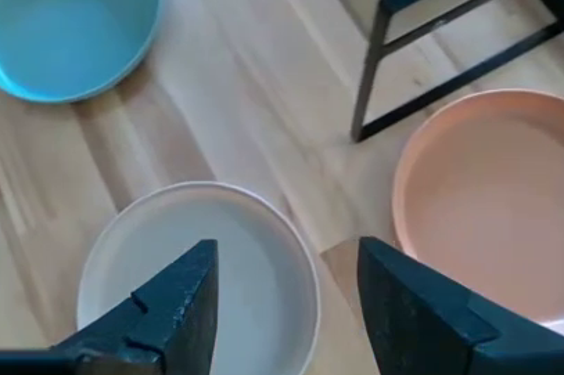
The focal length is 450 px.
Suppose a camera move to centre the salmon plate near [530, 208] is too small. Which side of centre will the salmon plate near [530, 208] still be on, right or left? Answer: Right.
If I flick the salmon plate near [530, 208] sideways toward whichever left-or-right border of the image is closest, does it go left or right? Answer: Right.
